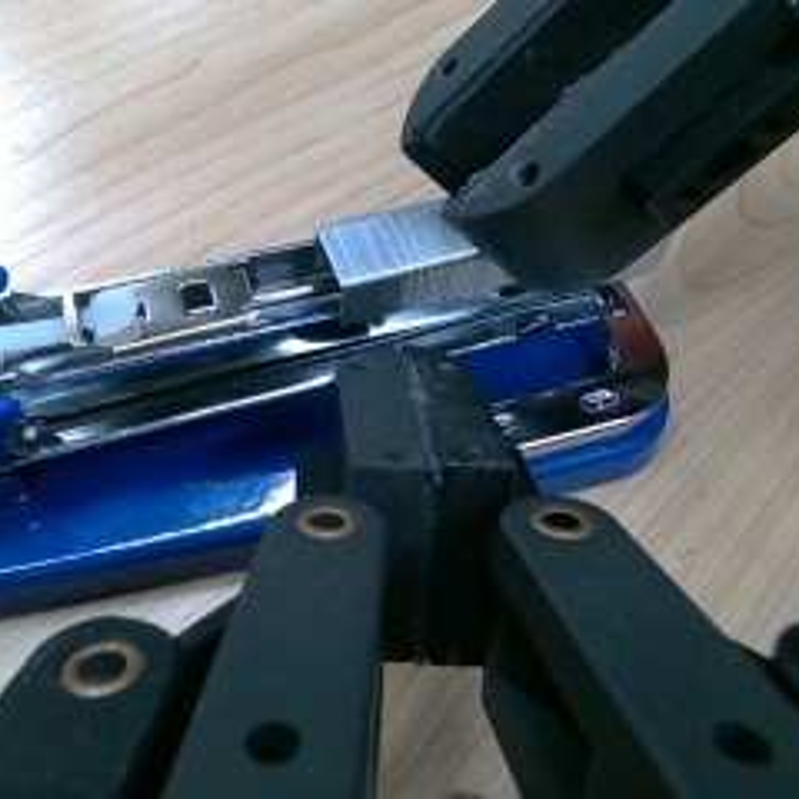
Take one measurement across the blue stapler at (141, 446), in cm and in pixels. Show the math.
Real span ~ 4.3 cm
Edge pixels: (119, 285), (161, 581)
Span in pixels = sqrt((161 - 119)**2 + (581 - 285)**2) = 299 px
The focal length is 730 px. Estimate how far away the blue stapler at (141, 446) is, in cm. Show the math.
Depth = focal length * real span / span in pixels = 730 * 4.3 / 299 = 10.5 cm
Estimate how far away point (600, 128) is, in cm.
7.7
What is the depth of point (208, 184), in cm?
16.1
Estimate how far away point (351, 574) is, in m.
0.061
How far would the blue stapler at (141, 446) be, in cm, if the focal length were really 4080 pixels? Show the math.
Depth = focal length * real span / span in pixels = 4080 * 4.3 / 299 = 58.7 cm
